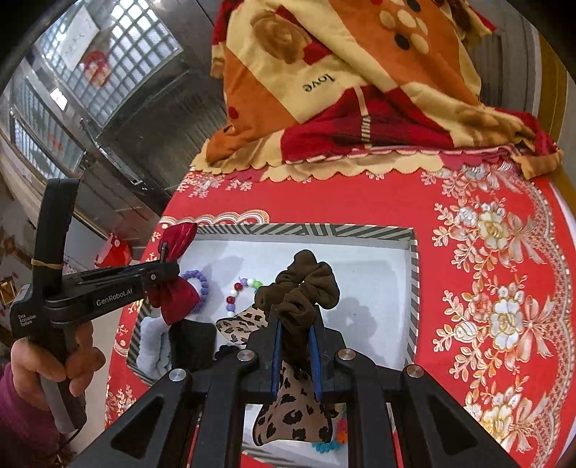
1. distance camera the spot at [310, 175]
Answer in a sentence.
The distance from the camera to the spot at [310, 175] is 12.1 inches.
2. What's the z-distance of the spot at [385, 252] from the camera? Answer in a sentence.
The estimated depth of the spot at [385, 252] from the camera is 8.3 inches.
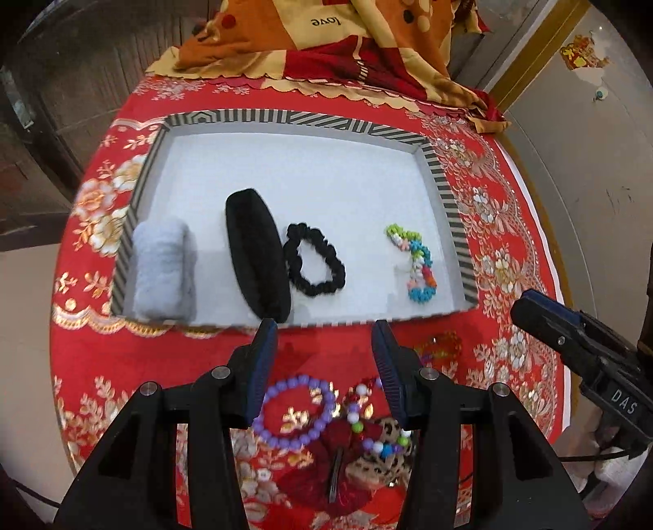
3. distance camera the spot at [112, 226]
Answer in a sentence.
The distance from the camera to the spot at [112, 226] is 7.5 inches.
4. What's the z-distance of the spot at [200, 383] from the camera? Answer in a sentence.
The estimated depth of the spot at [200, 383] from the camera is 2.8 inches.
